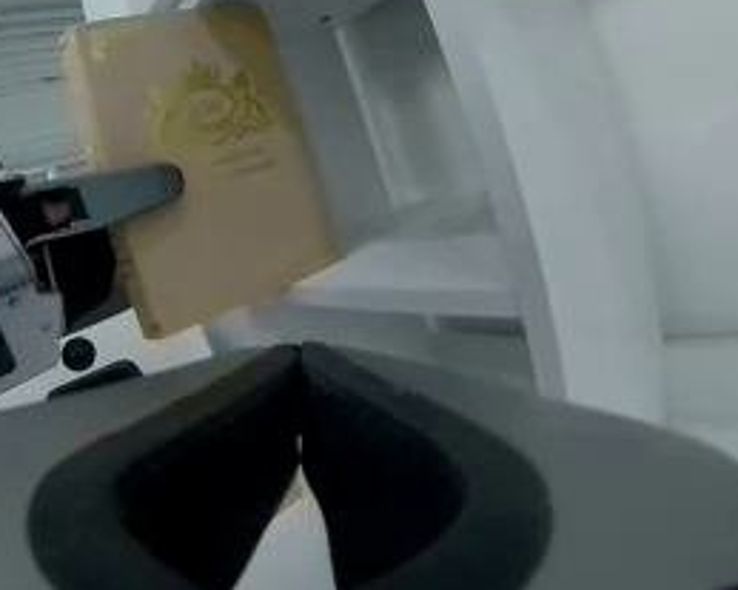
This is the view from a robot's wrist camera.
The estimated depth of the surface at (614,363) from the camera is 25.8 centimetres.
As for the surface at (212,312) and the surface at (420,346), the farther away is the surface at (420,346).
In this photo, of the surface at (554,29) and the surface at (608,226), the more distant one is the surface at (608,226).
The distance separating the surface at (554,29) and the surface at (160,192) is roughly 26.8 centimetres.
